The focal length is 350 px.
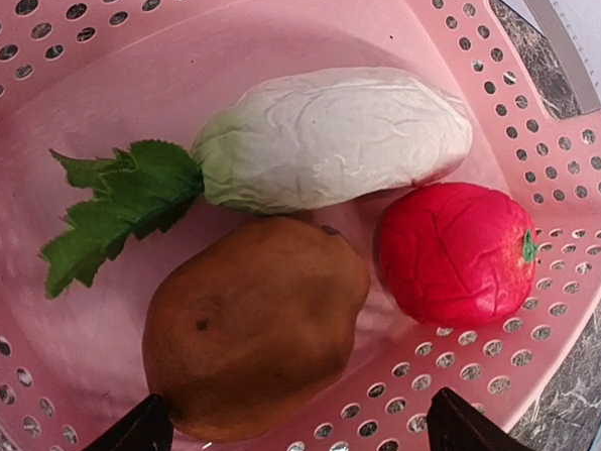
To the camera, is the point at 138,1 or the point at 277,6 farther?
the point at 277,6

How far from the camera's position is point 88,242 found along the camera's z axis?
0.107m

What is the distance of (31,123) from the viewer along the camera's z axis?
114 millimetres

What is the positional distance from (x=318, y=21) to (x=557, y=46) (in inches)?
9.65

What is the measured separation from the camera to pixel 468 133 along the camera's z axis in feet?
0.443

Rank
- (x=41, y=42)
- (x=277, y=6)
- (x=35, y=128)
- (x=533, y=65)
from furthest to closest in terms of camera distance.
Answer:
1. (x=533, y=65)
2. (x=277, y=6)
3. (x=35, y=128)
4. (x=41, y=42)

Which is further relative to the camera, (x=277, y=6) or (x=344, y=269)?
(x=277, y=6)

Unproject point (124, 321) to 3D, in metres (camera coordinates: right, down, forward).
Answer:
(-0.074, 0.040, 0.128)

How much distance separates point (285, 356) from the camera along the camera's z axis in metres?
0.095

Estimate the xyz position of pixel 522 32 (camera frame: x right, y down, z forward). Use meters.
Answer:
(0.201, -0.174, 0.234)

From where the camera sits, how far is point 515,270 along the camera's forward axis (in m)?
0.113

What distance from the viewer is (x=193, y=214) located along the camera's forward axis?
0.457 feet

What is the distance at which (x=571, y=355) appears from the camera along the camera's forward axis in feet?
0.802

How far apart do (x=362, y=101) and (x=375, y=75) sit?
20 millimetres

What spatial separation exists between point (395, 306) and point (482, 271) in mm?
59

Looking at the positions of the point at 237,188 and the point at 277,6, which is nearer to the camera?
the point at 237,188

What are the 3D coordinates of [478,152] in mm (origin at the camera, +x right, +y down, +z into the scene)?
(111, -45, 193)

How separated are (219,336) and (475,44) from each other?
19.6 cm

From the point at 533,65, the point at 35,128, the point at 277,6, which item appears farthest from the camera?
the point at 533,65

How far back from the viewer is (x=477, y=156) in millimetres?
192

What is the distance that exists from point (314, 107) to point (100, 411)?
154 mm

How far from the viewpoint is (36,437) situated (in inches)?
3.22

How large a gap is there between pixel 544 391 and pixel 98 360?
13.05 inches
